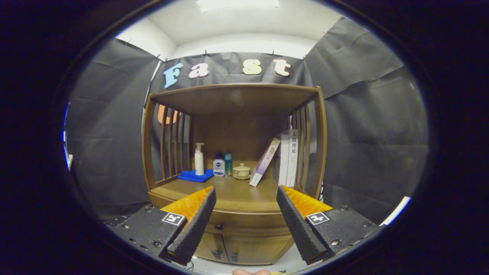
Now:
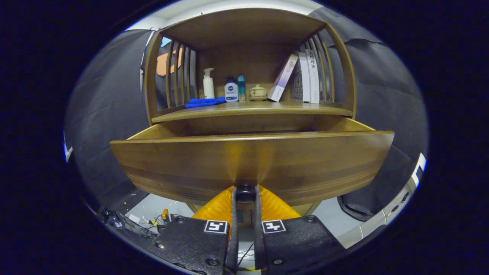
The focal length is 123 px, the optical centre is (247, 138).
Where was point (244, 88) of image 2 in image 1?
[231, 165]
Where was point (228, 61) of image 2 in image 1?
[219, 134]
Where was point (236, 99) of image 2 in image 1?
[222, 174]
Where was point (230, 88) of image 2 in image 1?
[217, 164]
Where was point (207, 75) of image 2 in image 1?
[198, 150]
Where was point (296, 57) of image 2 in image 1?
[278, 141]
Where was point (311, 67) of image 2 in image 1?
[291, 152]
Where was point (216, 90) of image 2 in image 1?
[206, 163]
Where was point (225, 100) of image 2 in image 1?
[213, 174]
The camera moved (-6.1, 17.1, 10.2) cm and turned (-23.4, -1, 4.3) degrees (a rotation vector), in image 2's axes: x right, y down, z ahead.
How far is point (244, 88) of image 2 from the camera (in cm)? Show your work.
Same point in image 1: (231, 165)
Lens distortion: too large to triangulate
Depth by eye ≈ 52.8 cm
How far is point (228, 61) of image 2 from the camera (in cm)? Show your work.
Same point in image 1: (219, 134)
Lens distortion: too large to triangulate
Depth by eye ≈ 49.6 cm
